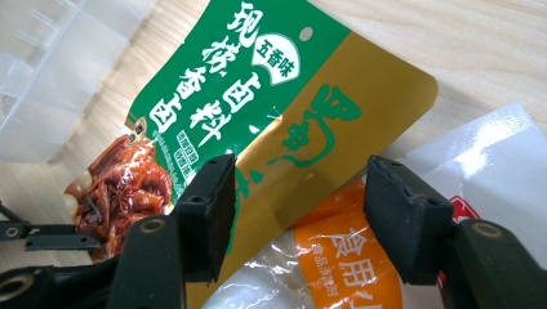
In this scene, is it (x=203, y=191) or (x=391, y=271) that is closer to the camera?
(x=203, y=191)

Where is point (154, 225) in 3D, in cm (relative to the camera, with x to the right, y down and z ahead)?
(-2.8, 1.7, 6.6)

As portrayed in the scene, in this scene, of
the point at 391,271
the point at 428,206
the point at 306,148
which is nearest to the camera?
the point at 428,206

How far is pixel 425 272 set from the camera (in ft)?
0.227

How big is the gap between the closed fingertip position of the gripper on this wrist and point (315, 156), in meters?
0.035

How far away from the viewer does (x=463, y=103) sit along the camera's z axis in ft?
0.468

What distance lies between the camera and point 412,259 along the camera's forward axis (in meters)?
0.069

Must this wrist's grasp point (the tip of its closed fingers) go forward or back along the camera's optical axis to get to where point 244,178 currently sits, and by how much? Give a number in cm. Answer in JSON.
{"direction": "forward", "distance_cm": 4.0}

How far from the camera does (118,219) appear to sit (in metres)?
0.182

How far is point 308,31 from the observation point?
0.544 ft

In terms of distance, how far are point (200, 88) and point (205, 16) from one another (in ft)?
0.204

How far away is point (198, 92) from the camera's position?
187 mm

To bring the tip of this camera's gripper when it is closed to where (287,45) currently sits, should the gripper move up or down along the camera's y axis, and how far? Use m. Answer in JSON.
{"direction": "up", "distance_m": 0.075}

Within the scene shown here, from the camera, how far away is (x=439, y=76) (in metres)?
0.149

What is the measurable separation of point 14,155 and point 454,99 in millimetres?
300

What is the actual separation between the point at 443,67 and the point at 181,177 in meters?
0.160

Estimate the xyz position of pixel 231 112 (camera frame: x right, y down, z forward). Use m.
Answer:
(-0.025, -0.026, 0.172)

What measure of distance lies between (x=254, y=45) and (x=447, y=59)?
0.111 metres

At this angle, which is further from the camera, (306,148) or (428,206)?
(306,148)

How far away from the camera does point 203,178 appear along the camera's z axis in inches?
3.28

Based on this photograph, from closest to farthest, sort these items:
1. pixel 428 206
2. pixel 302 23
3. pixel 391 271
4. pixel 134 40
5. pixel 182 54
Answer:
1. pixel 428 206
2. pixel 391 271
3. pixel 302 23
4. pixel 182 54
5. pixel 134 40

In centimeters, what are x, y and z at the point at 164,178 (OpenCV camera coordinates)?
(-6.7, 1.4, 17.4)

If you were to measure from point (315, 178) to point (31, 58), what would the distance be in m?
0.329

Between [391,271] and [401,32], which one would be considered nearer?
[391,271]

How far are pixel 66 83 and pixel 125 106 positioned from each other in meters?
0.043

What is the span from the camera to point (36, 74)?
0.193m

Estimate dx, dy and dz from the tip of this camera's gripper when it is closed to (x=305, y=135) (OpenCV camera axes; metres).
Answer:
(0.008, -0.019, 0.036)
